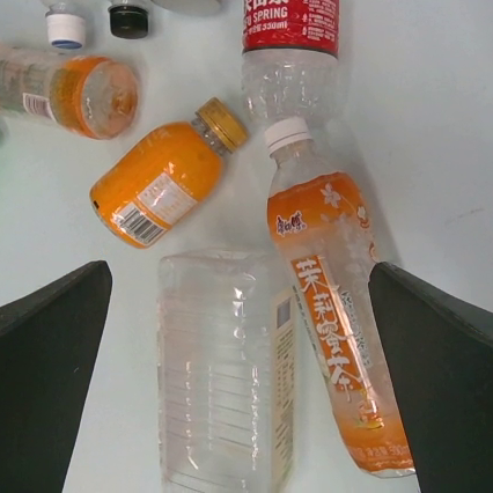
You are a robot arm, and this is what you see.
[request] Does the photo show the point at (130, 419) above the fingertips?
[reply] no
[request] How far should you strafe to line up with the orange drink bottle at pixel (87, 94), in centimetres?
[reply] 11.5 centimetres to the left
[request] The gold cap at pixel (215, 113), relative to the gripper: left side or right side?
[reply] left
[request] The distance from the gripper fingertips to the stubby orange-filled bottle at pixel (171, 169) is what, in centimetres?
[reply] roughly 17.3 centimetres
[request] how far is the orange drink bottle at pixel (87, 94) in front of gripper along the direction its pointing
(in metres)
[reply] roughly 0.203 metres
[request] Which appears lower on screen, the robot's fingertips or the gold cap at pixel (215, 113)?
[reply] the robot's fingertips
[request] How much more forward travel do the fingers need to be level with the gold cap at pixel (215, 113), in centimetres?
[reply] roughly 17.3 centimetres
